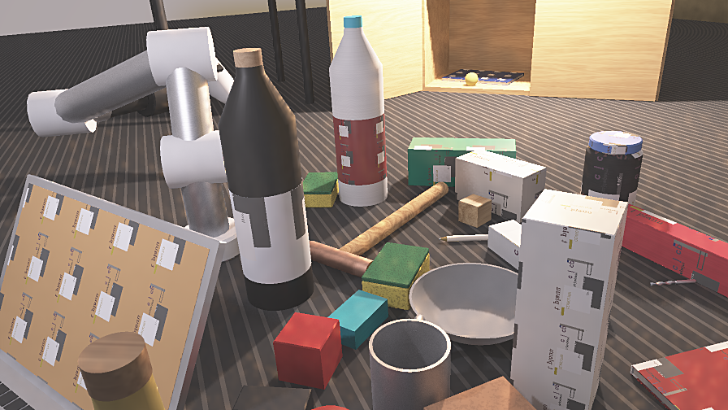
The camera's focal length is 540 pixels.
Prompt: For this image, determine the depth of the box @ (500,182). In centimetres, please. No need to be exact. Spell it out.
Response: Eighty-six centimetres

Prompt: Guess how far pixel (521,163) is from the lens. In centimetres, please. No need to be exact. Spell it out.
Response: Eighty-eight centimetres

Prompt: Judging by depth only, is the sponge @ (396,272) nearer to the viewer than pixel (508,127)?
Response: Yes

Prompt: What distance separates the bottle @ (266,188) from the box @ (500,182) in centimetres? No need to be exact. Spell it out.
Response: Forty-one centimetres

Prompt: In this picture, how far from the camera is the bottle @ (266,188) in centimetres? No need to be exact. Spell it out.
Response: Sixty-one centimetres

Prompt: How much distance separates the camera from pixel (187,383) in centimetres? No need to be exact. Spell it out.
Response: Forty-five centimetres

